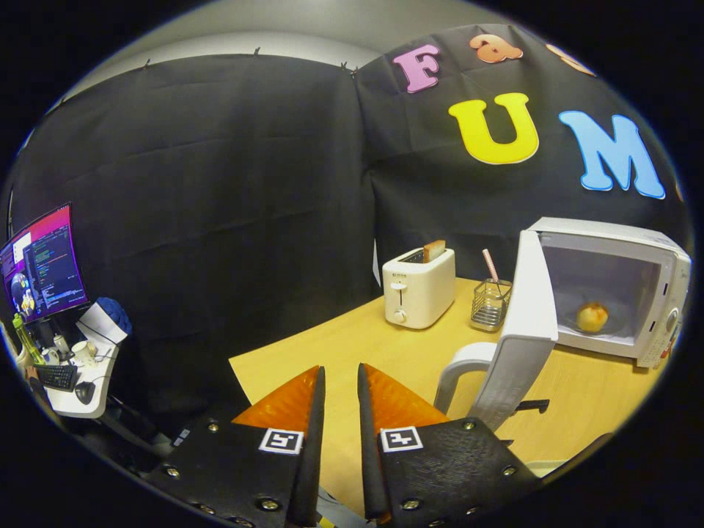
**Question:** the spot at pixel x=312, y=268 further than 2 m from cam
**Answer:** No

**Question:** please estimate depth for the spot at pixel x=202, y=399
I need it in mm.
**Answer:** 668 mm

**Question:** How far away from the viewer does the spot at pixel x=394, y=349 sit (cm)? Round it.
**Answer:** 47 cm

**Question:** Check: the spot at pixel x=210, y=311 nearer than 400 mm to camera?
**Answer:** No

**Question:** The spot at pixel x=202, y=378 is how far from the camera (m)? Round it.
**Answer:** 0.68 m

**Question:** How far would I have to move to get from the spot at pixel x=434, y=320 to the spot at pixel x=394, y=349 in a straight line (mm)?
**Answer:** 133 mm

